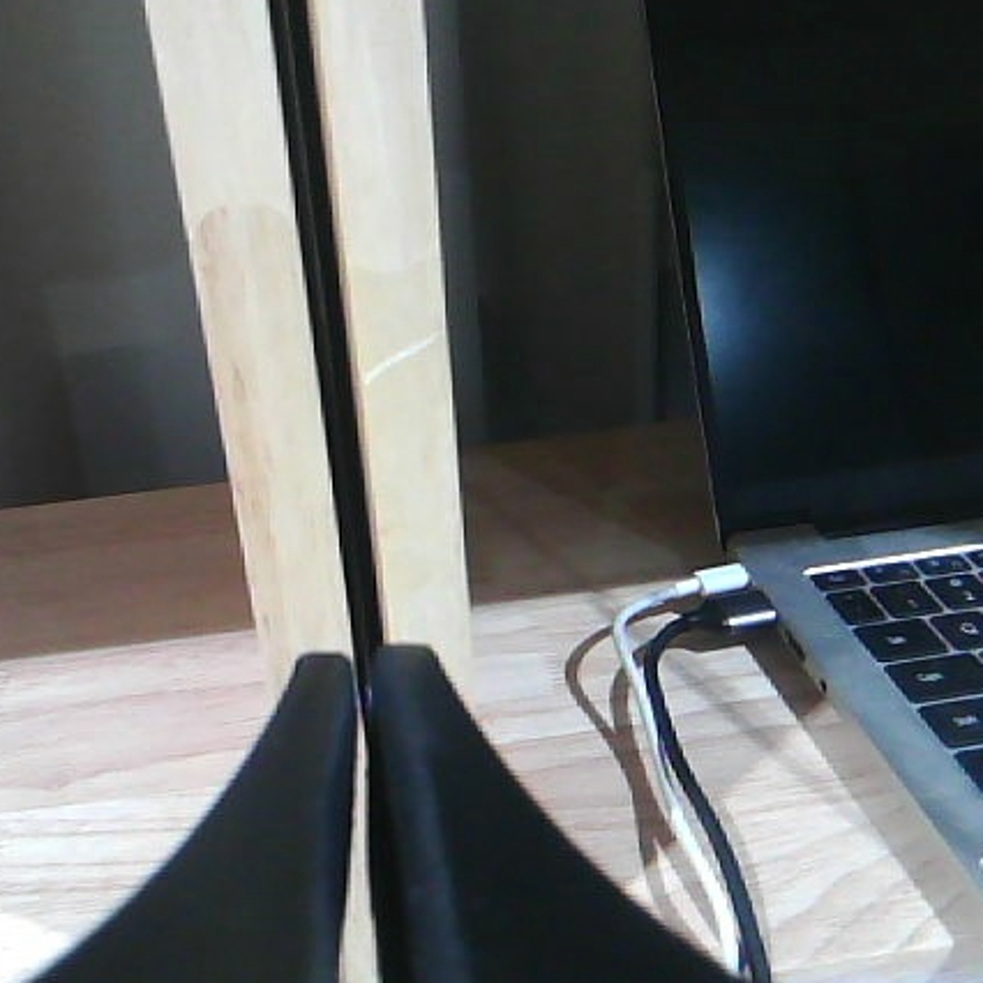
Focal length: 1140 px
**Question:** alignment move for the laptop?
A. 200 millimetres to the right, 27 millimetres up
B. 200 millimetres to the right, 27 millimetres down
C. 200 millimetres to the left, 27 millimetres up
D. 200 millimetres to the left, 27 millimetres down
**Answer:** A.

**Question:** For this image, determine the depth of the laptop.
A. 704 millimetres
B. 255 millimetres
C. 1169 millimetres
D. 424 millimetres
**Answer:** D.

